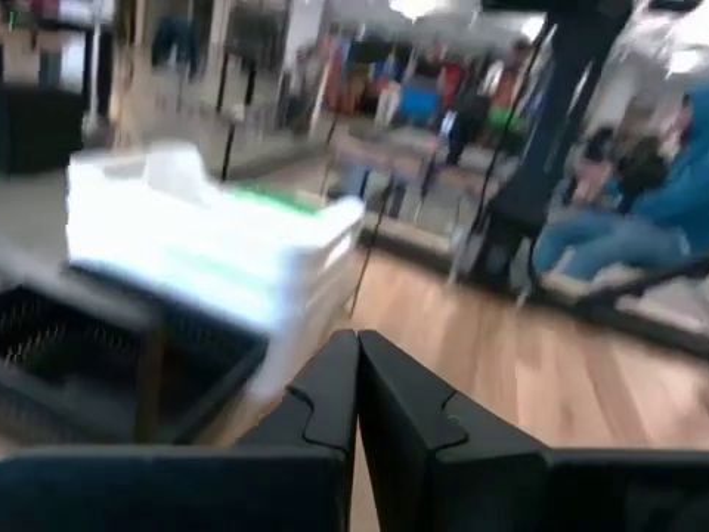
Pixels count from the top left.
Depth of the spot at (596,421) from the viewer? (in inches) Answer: 19.7 in
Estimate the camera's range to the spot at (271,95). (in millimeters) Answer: 3695 mm
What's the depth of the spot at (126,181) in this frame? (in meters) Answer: 0.387 m
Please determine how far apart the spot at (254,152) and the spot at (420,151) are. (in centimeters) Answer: 184.6 cm
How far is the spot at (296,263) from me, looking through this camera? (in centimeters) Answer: 28.6 cm
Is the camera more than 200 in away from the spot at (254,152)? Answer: no
